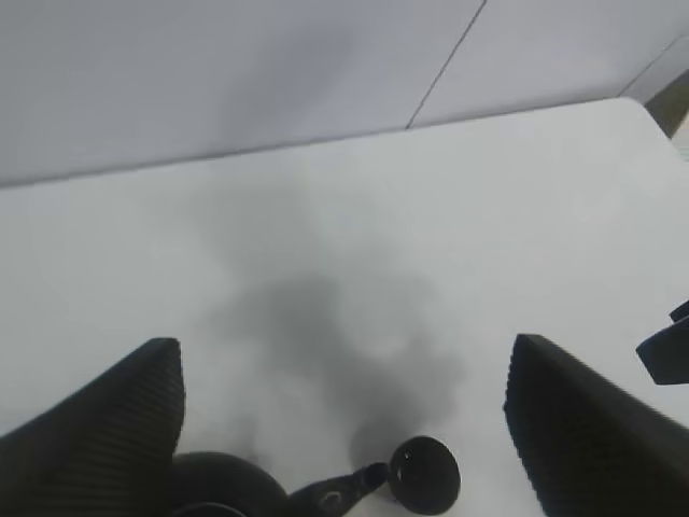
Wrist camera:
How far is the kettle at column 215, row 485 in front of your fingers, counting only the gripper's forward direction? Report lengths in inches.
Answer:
Around 5.3 in
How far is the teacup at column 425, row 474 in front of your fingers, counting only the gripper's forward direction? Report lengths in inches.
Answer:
Around 8.1 in
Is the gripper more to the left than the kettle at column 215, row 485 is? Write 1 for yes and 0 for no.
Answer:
0
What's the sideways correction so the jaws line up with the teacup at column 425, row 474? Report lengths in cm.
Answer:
Right by 6.5 cm
